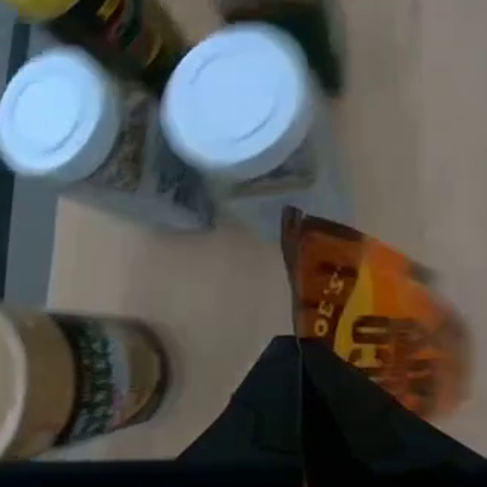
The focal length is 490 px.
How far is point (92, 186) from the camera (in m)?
0.175
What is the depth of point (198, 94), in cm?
14.2
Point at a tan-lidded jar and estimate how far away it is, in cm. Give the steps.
Location: (20, 382)
Opposite edges: (6, 306), (43, 452)
Apparent size = √((43 − 6)² + (452 − 306)²) = 151 px
Physical size ≈ 5.0 cm
Distance = focal length × physical size ÷ apparent size = 490 × 5.0 ÷ 151 = 16.2 cm
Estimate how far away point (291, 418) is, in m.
0.070
